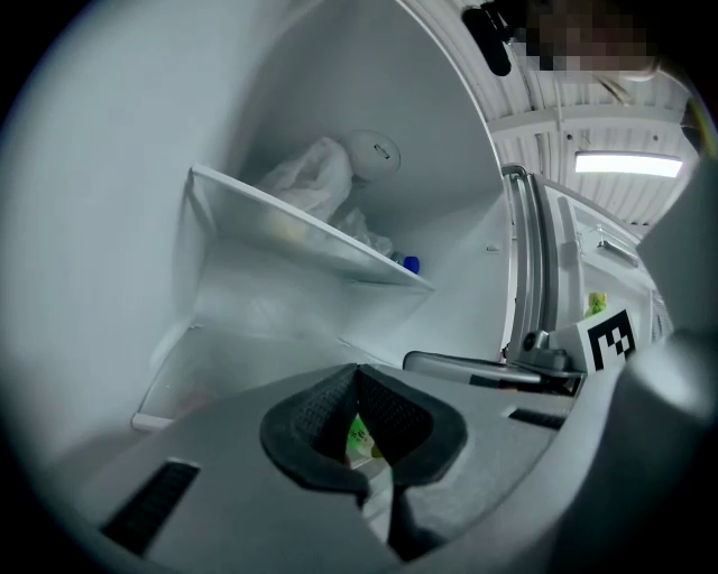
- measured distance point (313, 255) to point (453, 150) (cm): 32.1
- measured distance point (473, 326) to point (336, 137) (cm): 41.9
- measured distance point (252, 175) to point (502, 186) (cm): 52.0
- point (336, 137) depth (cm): 24.1
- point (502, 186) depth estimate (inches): 10.0
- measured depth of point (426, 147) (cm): 23.3
